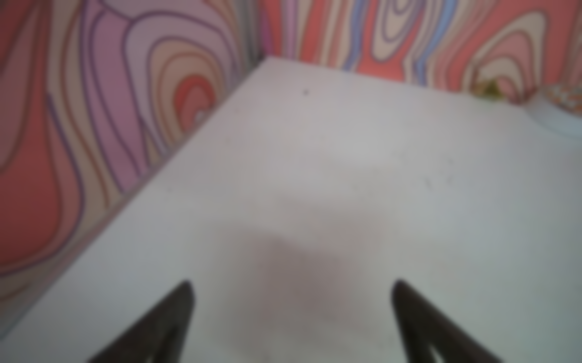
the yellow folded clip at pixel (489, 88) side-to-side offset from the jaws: 321 millimeters to the right
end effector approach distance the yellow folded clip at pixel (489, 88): 294 millimeters
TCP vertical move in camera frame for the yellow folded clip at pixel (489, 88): up
